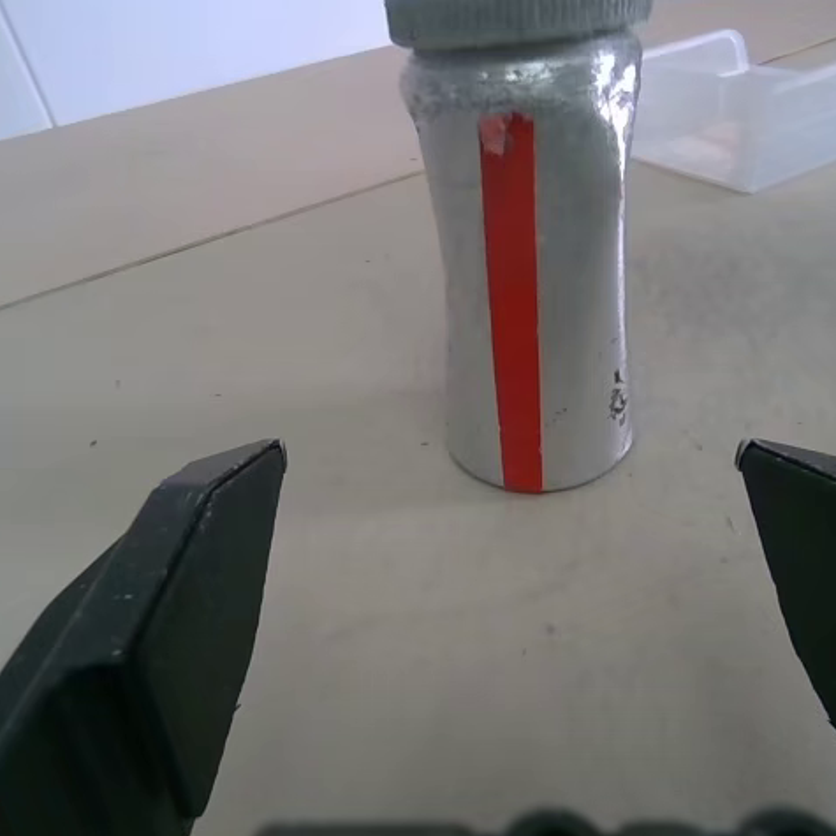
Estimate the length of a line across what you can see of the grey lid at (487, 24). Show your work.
Actual size ≈ 4.2 cm
Endpoints: (389, 24), (632, 24)
Size in pixels = 632 − 389 = 243 px
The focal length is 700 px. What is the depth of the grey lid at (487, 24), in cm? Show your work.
Distance from the camera = focal length × actual size ÷ size in pixels = 700 × 4.2 ÷ 243 = 12.1 cm
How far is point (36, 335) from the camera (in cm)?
26.2
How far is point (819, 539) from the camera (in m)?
0.08
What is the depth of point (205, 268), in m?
0.29
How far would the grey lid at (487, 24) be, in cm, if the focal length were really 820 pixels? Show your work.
Distance from the camera = focal length × actual size ÷ size in pixels = 820 × 4.2 ÷ 243 = 14.2 cm
